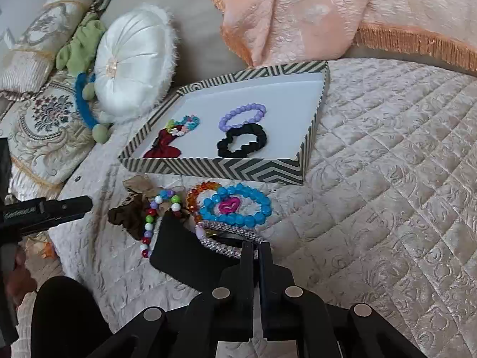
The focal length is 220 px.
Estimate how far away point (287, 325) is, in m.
0.07
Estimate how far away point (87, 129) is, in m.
0.59
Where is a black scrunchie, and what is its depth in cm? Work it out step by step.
Location: (252, 129)
Edges: (217, 148), (265, 135)
Size in the image = √((265 − 217)² + (148 − 135)²) = 50 px
Physical size ≈ 6.3 cm
Depth = focal length × physical size ÷ size in the image = 220 × 6.3 ÷ 50 = 27.7 cm
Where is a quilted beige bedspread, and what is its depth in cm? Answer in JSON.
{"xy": [409, 217], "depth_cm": 14.8}
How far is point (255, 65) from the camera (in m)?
0.47
